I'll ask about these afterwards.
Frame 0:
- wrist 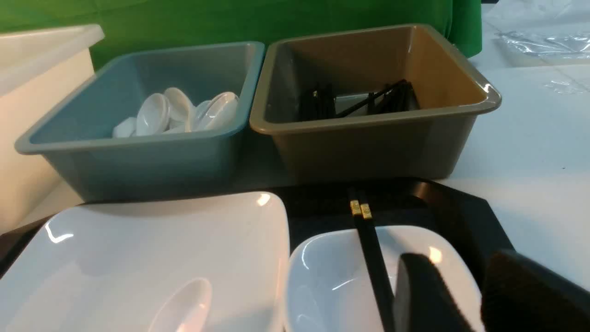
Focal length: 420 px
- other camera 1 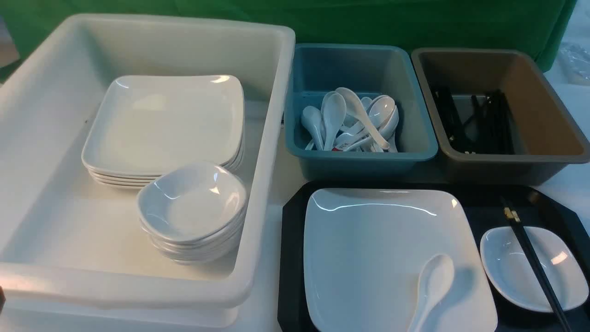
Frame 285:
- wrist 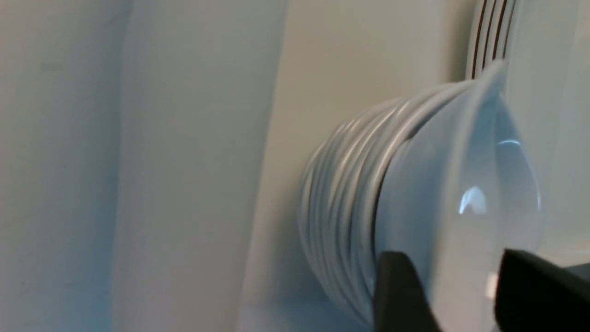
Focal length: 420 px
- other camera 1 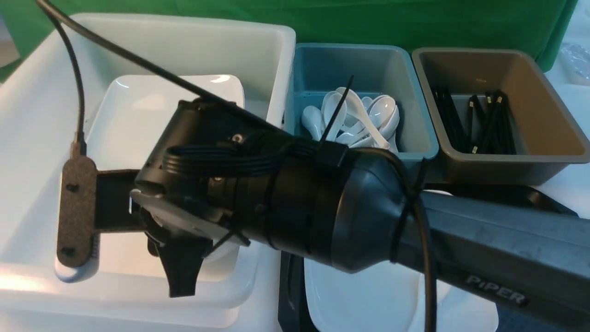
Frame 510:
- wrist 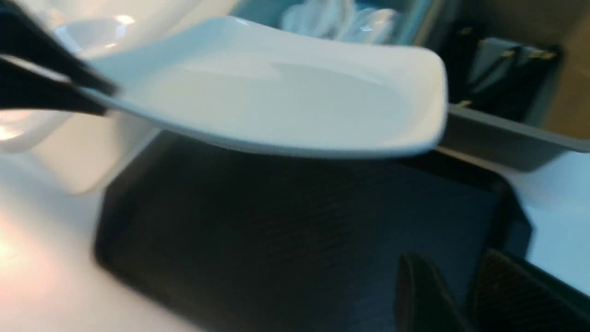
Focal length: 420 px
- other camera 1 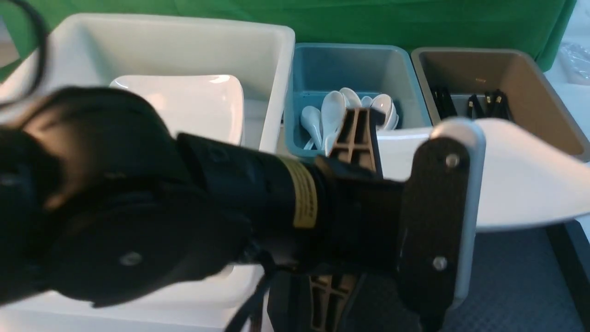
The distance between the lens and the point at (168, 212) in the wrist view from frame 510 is 47.7 centimeters.
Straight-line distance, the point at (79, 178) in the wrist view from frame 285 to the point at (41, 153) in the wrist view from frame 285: 2.0 centimeters.
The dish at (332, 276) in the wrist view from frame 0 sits 31.0 centimeters from the camera.
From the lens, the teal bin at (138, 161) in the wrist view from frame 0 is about 40.6 centimeters away.
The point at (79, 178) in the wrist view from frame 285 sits 20.4 centimeters from the camera.
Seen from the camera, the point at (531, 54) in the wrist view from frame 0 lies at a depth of 71.3 centimeters.
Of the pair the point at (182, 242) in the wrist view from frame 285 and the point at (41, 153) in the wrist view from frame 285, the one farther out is the point at (182, 242) in the wrist view from frame 285.
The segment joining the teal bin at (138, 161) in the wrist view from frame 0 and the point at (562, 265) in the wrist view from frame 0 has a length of 37.6 centimeters.
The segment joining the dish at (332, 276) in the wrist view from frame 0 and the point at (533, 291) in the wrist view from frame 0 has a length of 22.8 centimeters.
